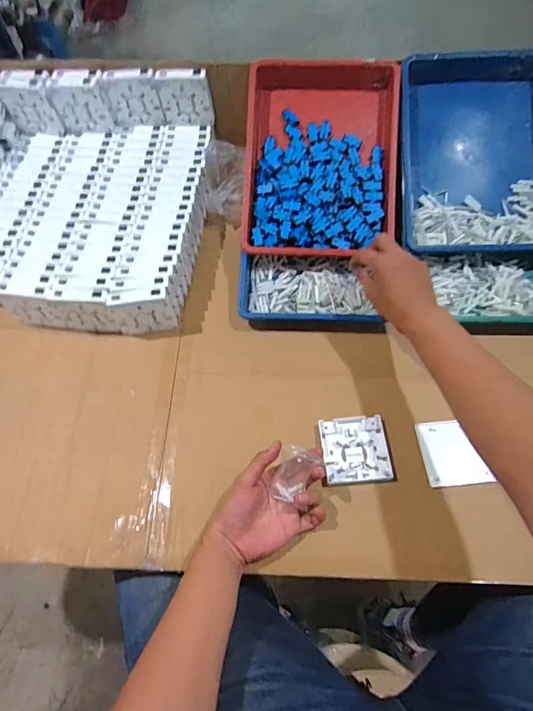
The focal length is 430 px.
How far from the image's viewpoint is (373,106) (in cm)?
70.2

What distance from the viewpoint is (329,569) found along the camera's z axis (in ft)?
1.73

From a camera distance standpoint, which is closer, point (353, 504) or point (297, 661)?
point (297, 661)

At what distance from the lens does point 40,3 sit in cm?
208.2

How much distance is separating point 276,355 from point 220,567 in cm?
29.8

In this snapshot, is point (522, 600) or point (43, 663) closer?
point (522, 600)

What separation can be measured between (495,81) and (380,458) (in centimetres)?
62.1

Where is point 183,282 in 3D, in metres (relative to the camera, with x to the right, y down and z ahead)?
(-0.135, -0.118, 0.695)

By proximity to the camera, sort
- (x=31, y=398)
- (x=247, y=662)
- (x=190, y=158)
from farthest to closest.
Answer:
(x=190, y=158)
(x=31, y=398)
(x=247, y=662)

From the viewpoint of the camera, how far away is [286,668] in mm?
453

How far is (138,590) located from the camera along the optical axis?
54.8 cm

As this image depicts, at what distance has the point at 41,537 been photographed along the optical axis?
0.55 m

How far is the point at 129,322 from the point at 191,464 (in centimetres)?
23.9

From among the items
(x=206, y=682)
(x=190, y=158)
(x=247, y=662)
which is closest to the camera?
(x=206, y=682)

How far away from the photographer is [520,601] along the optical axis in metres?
0.54

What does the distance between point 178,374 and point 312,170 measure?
0.39 m

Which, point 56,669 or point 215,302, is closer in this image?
point 215,302

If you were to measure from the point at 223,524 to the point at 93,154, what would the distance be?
66.7cm

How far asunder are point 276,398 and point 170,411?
0.515 ft

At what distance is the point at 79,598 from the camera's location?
3.785ft

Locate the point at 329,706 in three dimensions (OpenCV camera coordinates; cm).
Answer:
(6.3, 34.6, 42.3)

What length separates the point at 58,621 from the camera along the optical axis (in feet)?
3.72

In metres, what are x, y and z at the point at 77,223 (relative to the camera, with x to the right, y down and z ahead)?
(-0.304, -0.212, 0.690)
